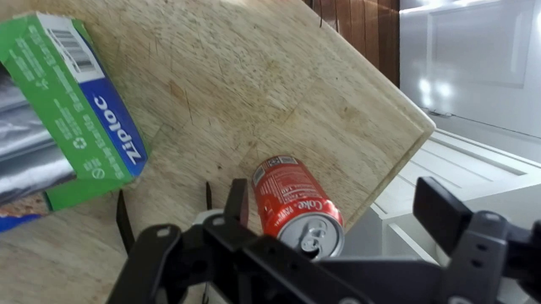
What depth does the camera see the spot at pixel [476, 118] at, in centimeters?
About 96.5cm

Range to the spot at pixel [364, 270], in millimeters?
About 91mm

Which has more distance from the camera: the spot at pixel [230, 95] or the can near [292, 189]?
The spot at pixel [230, 95]

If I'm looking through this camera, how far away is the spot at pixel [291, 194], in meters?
About 0.246m

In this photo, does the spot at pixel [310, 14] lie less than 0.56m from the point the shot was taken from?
Yes

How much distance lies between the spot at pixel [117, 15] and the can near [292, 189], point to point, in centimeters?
About 21.3cm

